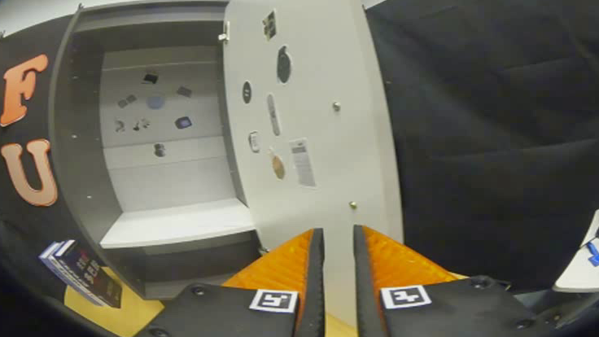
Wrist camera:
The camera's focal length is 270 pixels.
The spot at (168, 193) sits 27.8 inches from the camera.
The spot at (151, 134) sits 26.4 inches from the camera.
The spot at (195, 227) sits 21.7 inches from the camera.
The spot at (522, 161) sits 27.1 inches from the camera.
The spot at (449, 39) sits 31.1 inches from the camera.
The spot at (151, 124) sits 26.2 inches from the camera.
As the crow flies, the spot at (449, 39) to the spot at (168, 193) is 45.4 inches.
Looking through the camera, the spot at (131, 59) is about 23.9 inches away.
